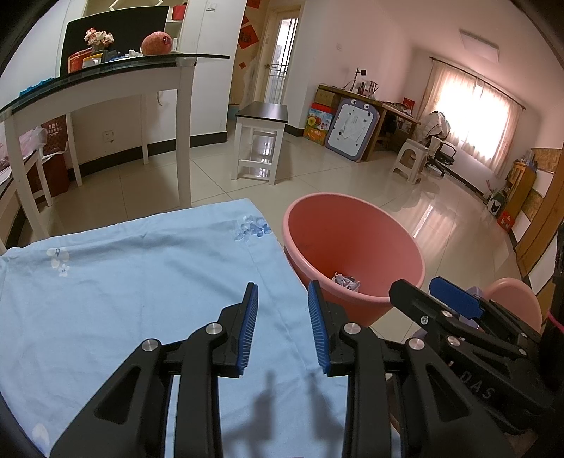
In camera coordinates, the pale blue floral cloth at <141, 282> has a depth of 8.2 in.
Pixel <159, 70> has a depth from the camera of 16.1 in.
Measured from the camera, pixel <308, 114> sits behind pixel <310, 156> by 15.4 in.
